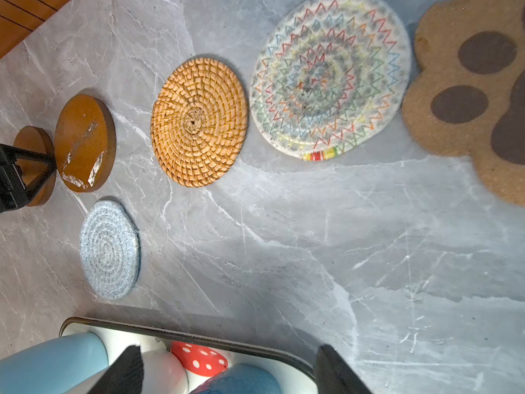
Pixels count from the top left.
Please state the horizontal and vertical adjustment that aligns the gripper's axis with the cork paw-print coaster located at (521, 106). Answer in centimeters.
15.2 cm to the right; 7.2 cm up
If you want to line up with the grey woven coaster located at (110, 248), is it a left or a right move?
left
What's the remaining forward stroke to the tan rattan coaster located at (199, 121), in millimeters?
about 183 mm
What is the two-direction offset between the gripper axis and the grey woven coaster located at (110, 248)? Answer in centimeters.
14.1 cm to the left; 8.7 cm down
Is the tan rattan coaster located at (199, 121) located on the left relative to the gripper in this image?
yes
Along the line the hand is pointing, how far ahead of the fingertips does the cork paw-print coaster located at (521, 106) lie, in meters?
about 0.081 m
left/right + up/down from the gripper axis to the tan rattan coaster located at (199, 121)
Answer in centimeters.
2.7 cm to the left; 4.8 cm up
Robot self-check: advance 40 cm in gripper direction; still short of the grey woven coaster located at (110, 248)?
no
